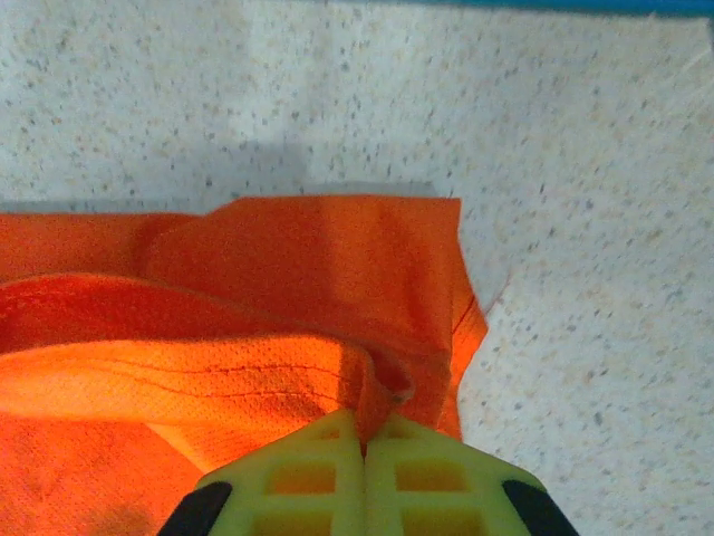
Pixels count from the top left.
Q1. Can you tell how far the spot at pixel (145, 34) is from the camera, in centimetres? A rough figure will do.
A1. 22 centimetres

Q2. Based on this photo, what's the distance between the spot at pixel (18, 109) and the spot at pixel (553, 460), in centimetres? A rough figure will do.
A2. 29 centimetres

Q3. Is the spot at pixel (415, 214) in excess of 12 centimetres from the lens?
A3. yep

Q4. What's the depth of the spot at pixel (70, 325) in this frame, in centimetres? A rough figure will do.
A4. 16 centimetres

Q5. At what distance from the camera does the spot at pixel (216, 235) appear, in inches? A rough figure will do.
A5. 8 inches

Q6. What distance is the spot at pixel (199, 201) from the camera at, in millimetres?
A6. 203 millimetres

